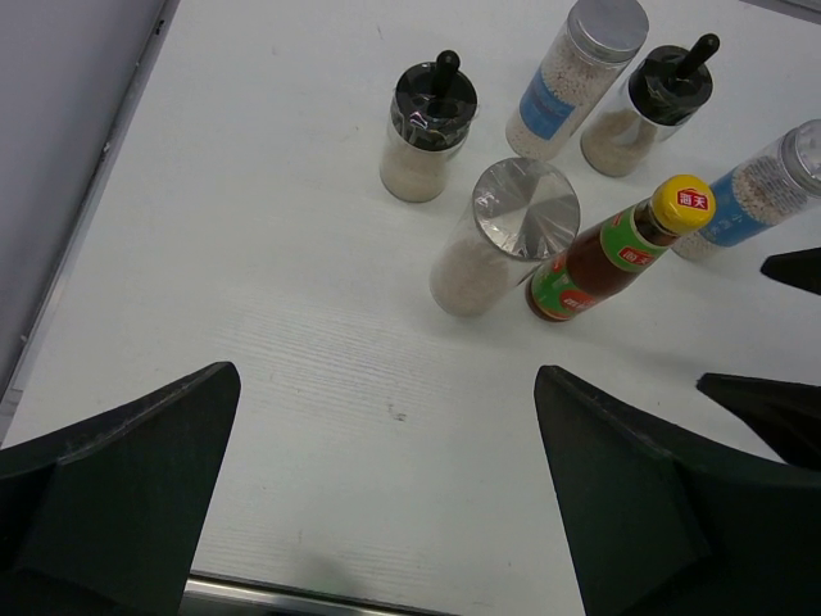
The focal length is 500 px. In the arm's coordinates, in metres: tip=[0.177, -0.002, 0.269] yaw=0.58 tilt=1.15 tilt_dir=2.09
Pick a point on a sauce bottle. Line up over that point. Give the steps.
Sauce bottle: at (616, 250)
Where the gripper would land: (348, 422)
Gap right in the picture ≈ 0.161 m
Gap up in the picture ≈ 0.103 m
Picture right, in the arm's axes = (cos(yaw), sin(yaw)) = (cos(0.58), sin(0.58)) = (0.836, 0.548)
Picture up, in the arm's axes = (-sin(yaw), cos(yaw)) = (-0.548, 0.836)
Move = gap right × picture right + gap up × picture up = 0.161 × (0.836, 0.548) + 0.103 × (-0.548, 0.836) = (0.078, 0.174) m
Target = tip + move = (0.177, -0.002) + (0.078, 0.174) = (0.255, 0.172) m
Length of the move = √(0.078² + 0.174²) = 0.191 m
Lined up to begin with (within 0.02 m)? 0.191 ≥ 0.02, so no
